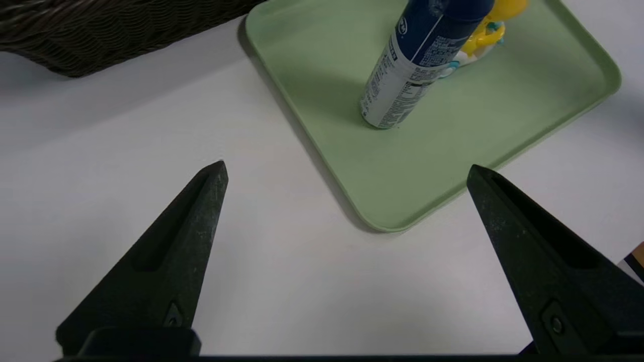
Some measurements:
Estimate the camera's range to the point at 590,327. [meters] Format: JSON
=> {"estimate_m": 0.067}
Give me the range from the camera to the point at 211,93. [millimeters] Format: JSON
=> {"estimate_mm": 308}
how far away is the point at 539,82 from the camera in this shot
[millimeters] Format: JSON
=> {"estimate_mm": 373}
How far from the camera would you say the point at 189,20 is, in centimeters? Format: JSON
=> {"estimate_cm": 29.4}
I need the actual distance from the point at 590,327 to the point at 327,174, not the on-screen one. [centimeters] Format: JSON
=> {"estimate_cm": 24.2}
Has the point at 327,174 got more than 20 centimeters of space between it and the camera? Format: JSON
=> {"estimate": true}
